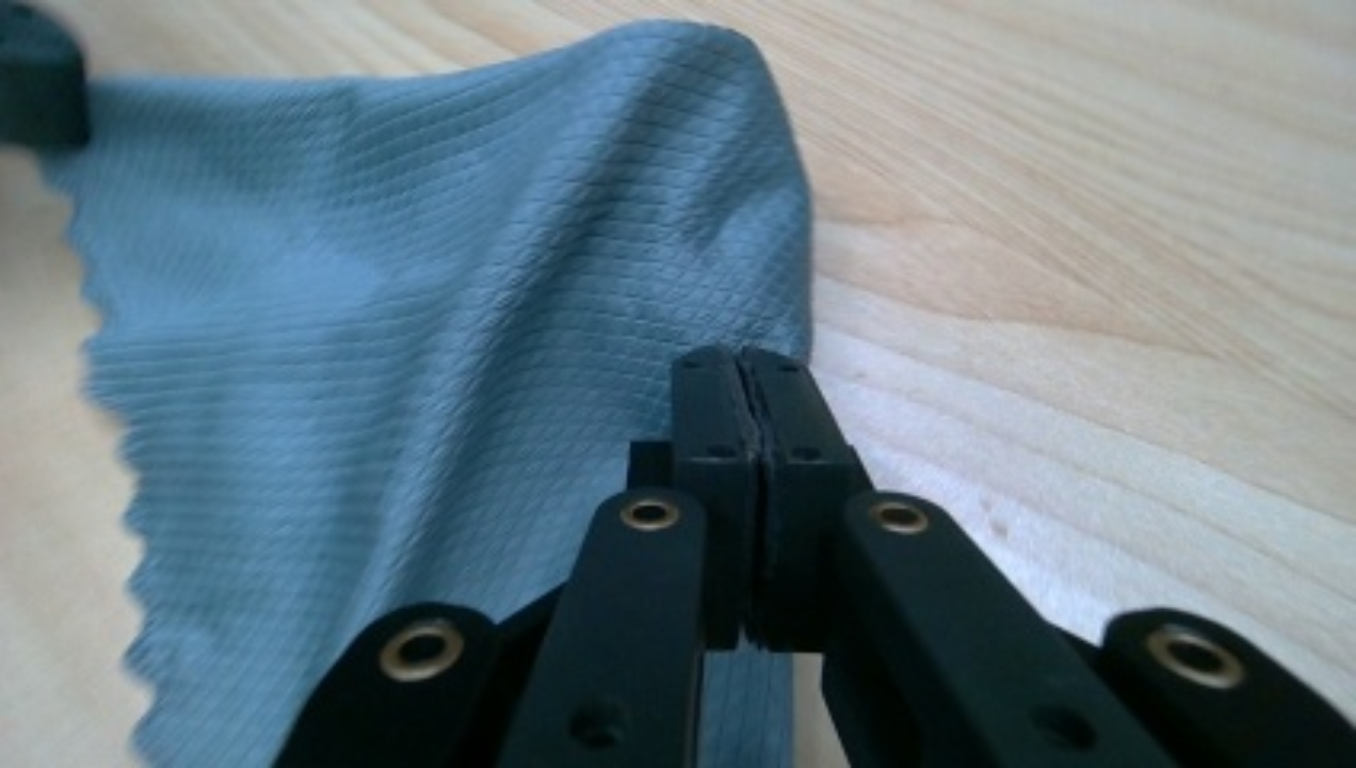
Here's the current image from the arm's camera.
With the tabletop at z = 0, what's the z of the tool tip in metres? To bring its tips level with the tabletop, the hand must descend 0.017 m.
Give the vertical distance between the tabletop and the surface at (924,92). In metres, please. The surface at (924,92) is 0.000 m above the tabletop.
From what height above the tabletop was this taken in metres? The camera is 0.121 m above the tabletop.
